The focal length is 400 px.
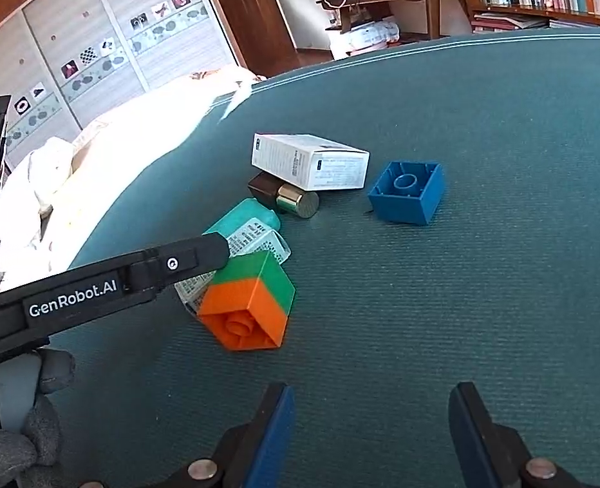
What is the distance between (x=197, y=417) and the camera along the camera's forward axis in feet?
0.571

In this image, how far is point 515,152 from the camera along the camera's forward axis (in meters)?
0.218

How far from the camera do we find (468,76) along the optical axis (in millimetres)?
334

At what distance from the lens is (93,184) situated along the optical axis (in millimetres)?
866

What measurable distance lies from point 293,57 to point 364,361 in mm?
4841

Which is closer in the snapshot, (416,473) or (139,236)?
(416,473)

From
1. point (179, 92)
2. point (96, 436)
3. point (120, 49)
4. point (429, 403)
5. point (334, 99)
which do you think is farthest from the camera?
point (120, 49)

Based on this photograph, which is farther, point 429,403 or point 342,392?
point 342,392

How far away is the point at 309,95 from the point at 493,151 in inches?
10.65

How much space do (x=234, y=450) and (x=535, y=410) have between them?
0.101 metres

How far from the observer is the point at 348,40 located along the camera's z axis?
8.008ft

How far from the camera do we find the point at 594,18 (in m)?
0.942

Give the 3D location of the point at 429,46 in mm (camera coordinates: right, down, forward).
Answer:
(154, -261, 450)

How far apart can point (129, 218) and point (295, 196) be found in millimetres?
235

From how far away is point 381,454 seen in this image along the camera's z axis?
0.126m

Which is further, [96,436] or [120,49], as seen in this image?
[120,49]

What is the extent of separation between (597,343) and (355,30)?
8.918 ft

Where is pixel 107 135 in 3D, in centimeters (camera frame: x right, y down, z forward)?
(-58.3, -33.2, 106.5)

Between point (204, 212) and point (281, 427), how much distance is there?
25.1 cm

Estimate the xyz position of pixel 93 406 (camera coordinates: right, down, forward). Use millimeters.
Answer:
(-137, 96, 213)

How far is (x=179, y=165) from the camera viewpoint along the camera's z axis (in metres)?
0.445

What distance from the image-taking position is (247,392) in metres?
0.173

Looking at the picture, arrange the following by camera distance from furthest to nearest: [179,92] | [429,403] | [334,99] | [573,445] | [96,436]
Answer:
[179,92] > [334,99] > [96,436] > [429,403] > [573,445]
